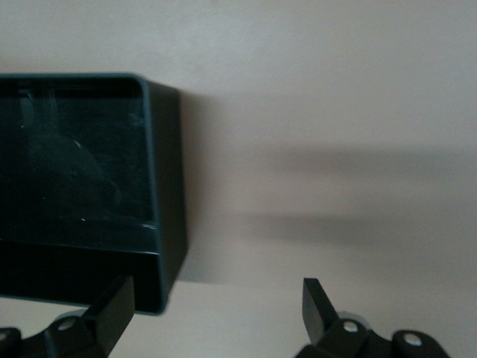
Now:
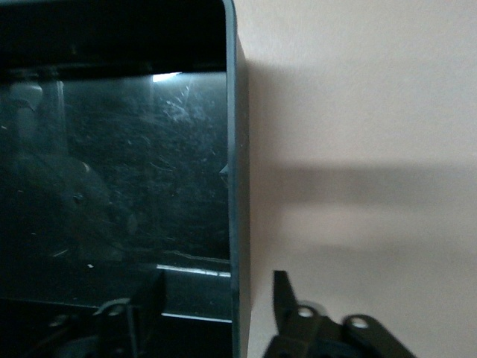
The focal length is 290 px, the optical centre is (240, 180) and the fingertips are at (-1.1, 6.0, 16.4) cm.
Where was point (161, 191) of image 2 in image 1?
[128, 170]
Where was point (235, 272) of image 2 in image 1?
[158, 224]
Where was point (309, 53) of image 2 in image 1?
[217, 87]
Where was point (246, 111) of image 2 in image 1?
[174, 125]
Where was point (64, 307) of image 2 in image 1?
[66, 247]
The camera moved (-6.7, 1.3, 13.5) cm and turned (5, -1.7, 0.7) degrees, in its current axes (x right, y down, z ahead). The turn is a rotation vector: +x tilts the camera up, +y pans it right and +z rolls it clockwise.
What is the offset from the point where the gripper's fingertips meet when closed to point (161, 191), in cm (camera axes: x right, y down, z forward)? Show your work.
In image 1: (128, 170)
Lens distortion: small, but the point shifts too little to triangulate reliably
Estimated depth ≈ 24.2 cm
Right of the camera = (x − centre x) × depth ÷ focal length = (161 − 240) × 24.2 ÷ 290 = -6.6 cm
Down from the camera = (y − centre y) × depth ÷ focal length = (191 − 180) × 24.2 ÷ 290 = 0.9 cm
Offset = (right, down, depth) − fingertips = (-6.6, 0.9, 24.2) − (-1.1, 6.0, 16.4) = (-5.5, -5.1, 7.8) cm
Between the fingers? no
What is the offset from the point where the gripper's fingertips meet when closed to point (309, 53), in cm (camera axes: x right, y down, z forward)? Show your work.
In image 1: (217, 87)
Lens distortion: small
Without the rotation = (217, 87) rotated by (-5, 1.7, -0.7) degrees = (225, 115)
Parallax in x = 225 − 309 = -84 px
Pixels from centre = 225 − 240 = -15 px
Depth = (focal length × move right − pixels from centre × move ahead) ÷ parallax = (290 × (-6.7) − (-15) × 13.5) ÷ (-84) = (-1943 − (-202.5)) ÷ (-84) = -1740.5 ÷ (-84) = 20.7 cm
Right of the camera = (x − centre x) × depth ÷ focal length = (309 − 240) × 20.7 ÷ 290 = 4.9 cm
Down from the camera = (y − centre y) × depth ÷ focal length = (53 − 180) × 20.7 ÷ 290 = -9.1 cm
Offset = (right, down, depth) − fingertips = (4.9, -9.1, 20.7) − (-1.1, 6.0, 16.4) = (6.0, -15.1, 4.3) cm
Between the fingers? no
